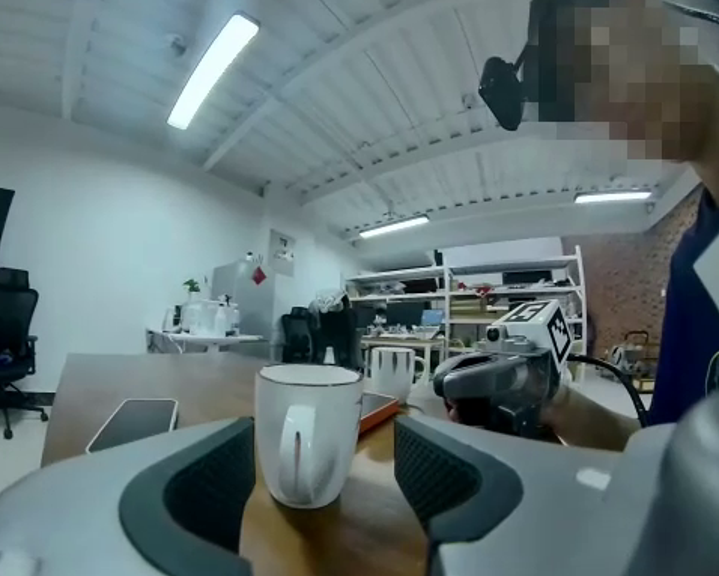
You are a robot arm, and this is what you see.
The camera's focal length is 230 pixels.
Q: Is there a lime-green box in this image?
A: No
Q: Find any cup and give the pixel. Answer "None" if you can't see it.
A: (309, 432)
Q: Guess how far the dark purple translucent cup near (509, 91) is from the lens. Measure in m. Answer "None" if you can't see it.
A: None
